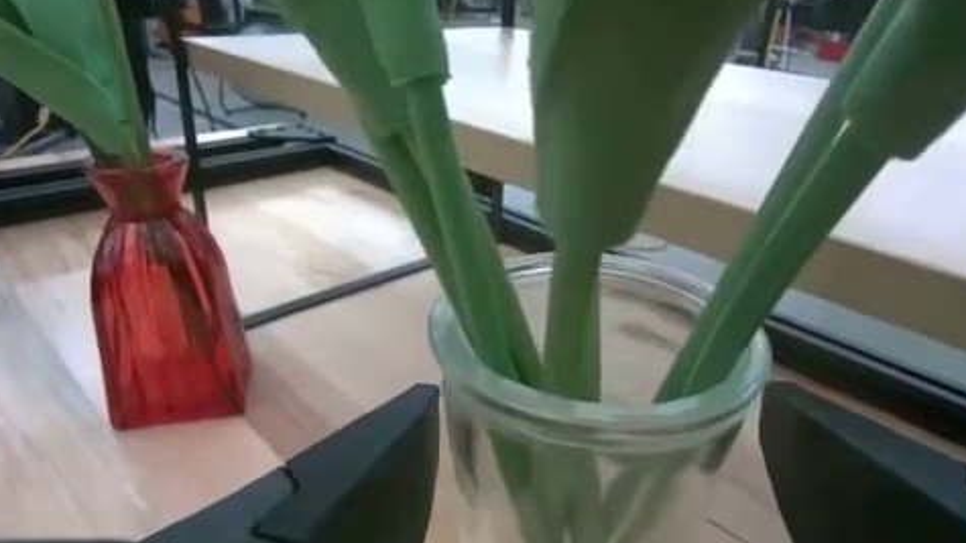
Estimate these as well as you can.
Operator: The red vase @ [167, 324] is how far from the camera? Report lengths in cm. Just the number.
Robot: 26.9
